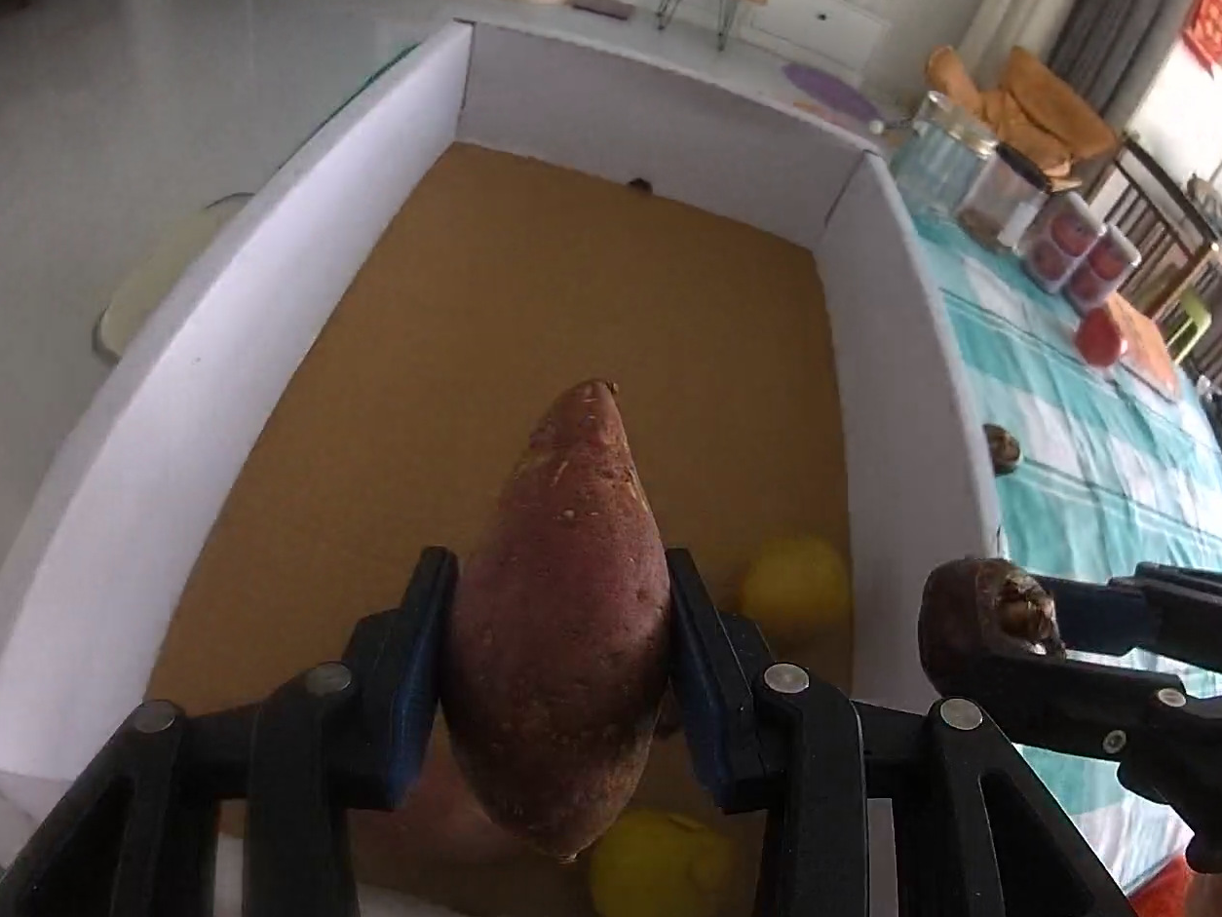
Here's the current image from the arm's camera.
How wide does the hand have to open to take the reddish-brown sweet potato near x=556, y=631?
4 cm
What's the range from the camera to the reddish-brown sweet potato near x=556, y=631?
9 cm
